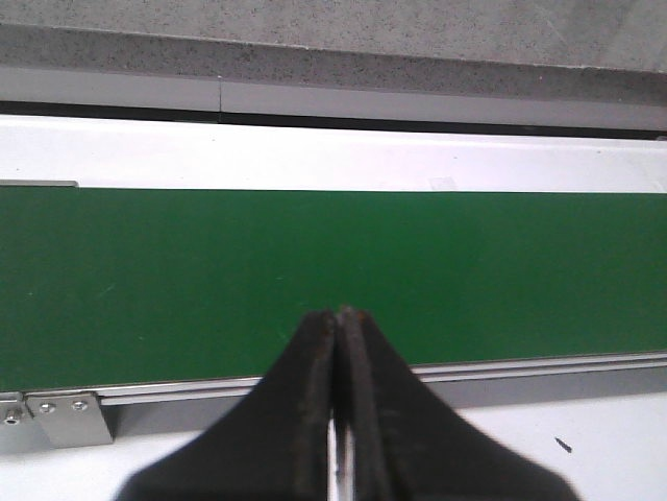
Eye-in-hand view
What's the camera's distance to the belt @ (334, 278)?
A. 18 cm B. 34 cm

B

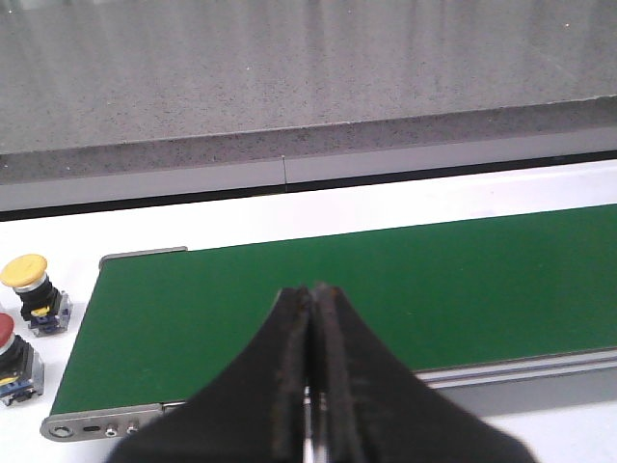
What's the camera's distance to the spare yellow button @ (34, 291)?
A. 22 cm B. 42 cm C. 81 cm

B

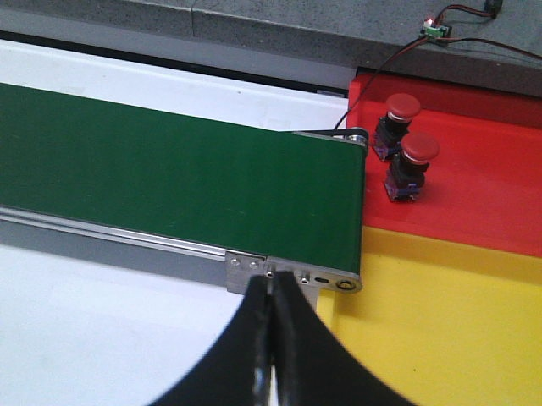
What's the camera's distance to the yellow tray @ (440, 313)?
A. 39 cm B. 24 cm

A

